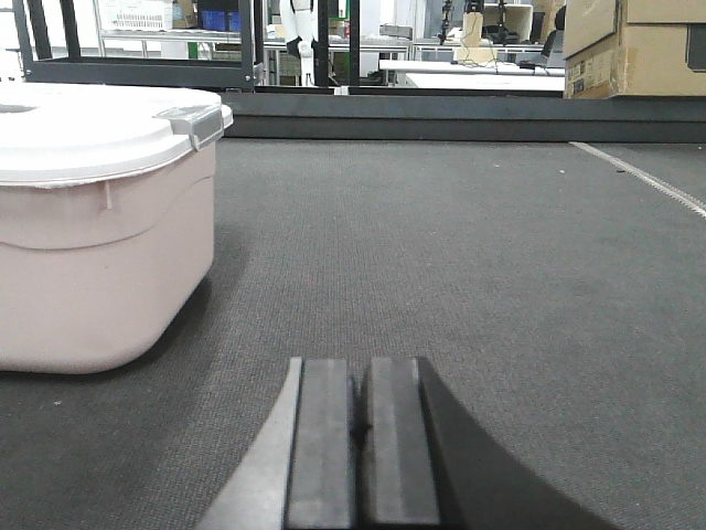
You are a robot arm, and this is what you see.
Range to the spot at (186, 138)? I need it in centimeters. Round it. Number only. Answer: 33
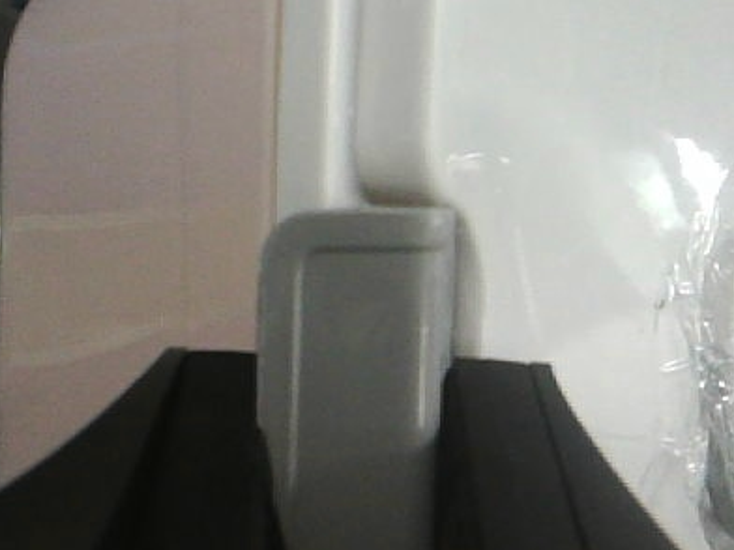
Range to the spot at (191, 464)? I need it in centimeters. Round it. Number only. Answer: 9
